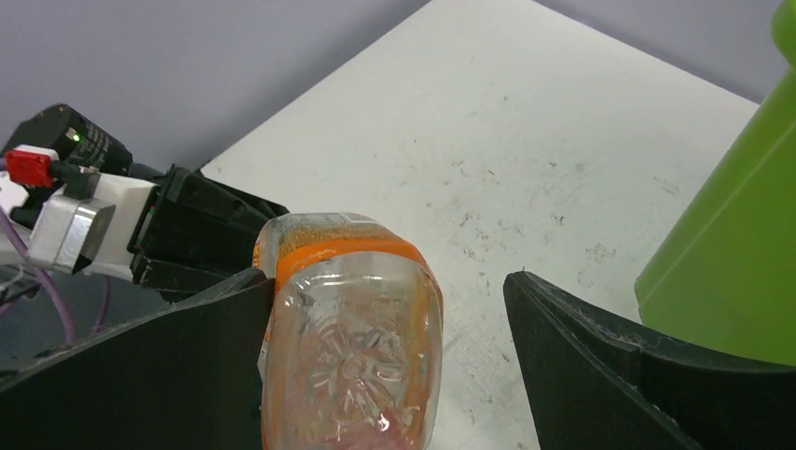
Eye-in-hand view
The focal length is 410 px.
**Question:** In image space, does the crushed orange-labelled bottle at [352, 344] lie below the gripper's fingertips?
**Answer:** yes

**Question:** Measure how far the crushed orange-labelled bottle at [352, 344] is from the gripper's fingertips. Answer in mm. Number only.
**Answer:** 28

